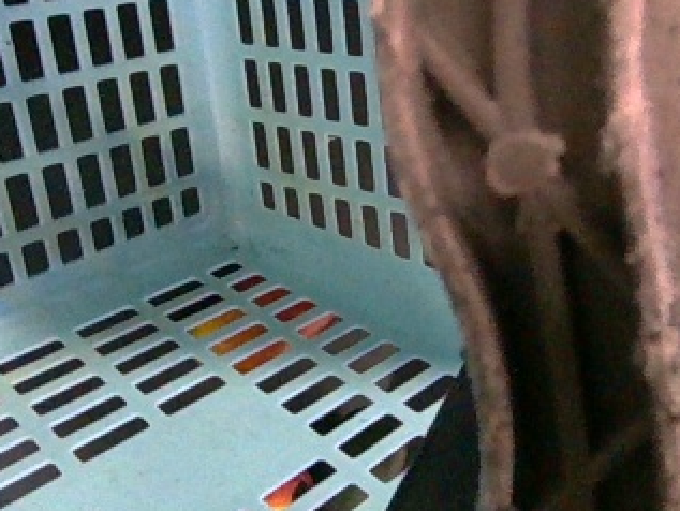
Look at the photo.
point (x=172, y=174) depth (mm) ... 370
point (x=108, y=475) camera depth (mm) ... 281
distance from camera to point (x=256, y=39) (mm) ... 340
more distant of point (x=335, y=232) / point (x=254, y=460) ... point (x=335, y=232)
depth to point (x=37, y=168) (mm) ... 336
